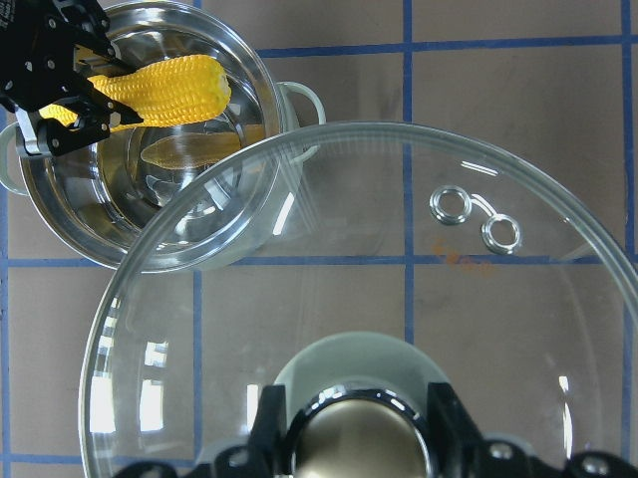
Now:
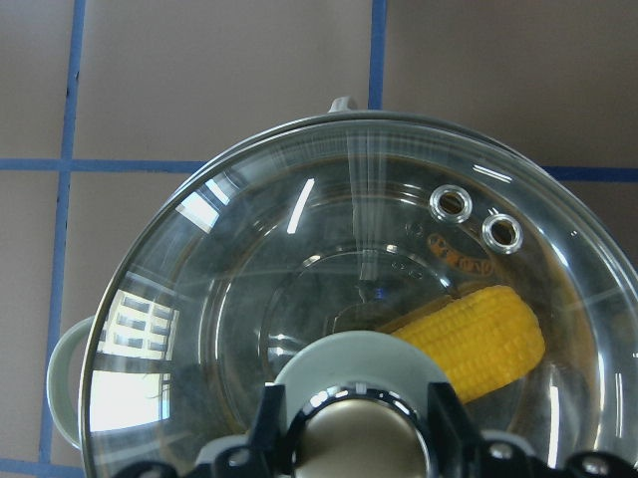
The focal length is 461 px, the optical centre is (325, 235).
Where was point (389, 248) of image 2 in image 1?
hidden
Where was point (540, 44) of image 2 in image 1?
out of view
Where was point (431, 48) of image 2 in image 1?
out of view
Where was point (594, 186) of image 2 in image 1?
[330, 58]
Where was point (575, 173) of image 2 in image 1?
[319, 50]
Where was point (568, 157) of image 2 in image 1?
[314, 41]
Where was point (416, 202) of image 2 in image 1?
hidden
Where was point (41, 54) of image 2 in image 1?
out of view
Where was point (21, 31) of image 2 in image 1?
out of view
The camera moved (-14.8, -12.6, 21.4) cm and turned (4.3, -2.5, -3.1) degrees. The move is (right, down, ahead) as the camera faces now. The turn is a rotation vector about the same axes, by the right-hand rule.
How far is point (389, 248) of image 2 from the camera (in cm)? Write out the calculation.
In image 1: hidden, so can't triangulate
Estimated depth ≈ 28.4 cm
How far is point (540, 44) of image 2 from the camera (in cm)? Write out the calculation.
In image 1: out of view, so can't triangulate
Estimated depth ≈ 32.8 cm
